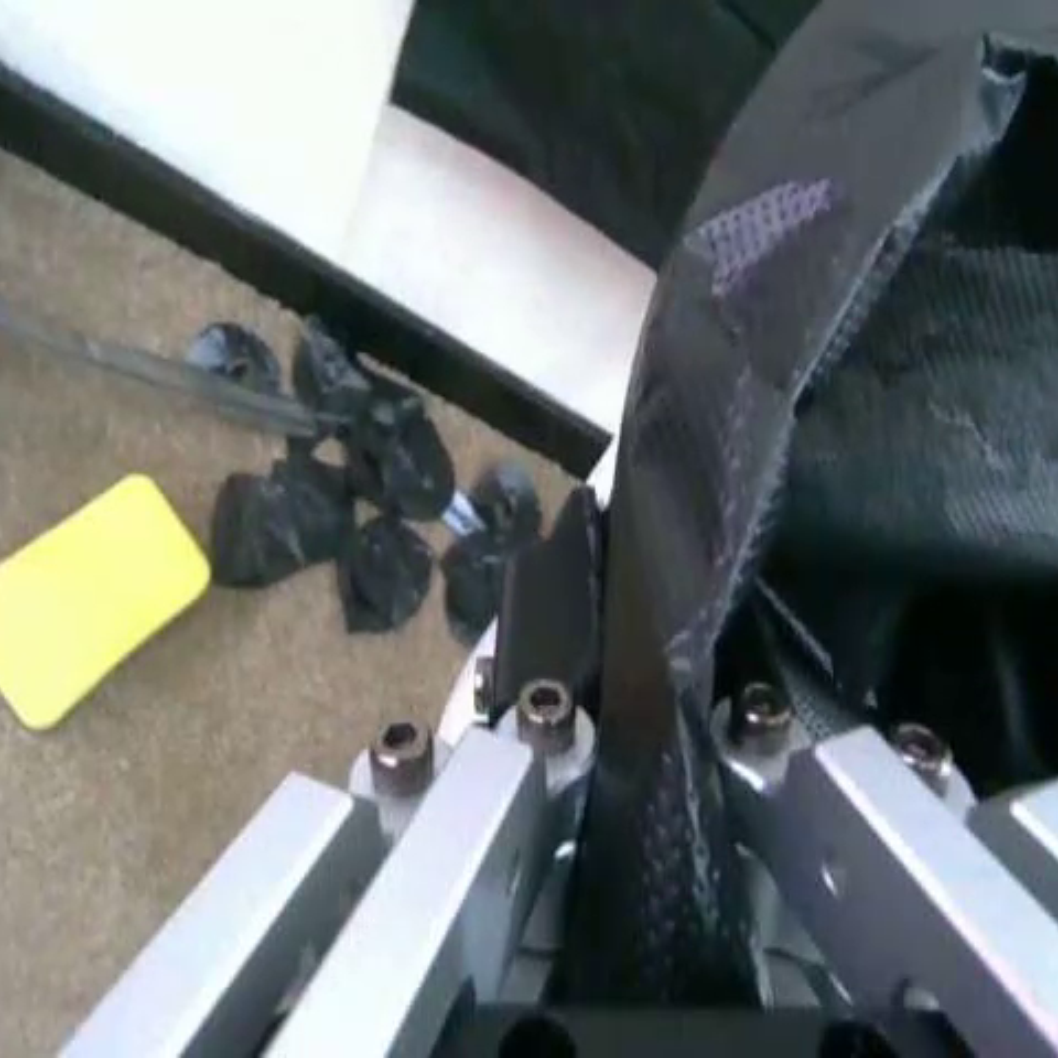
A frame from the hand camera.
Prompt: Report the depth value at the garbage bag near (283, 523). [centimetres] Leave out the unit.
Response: 49.5

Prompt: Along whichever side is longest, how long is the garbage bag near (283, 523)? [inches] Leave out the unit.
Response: 3.8

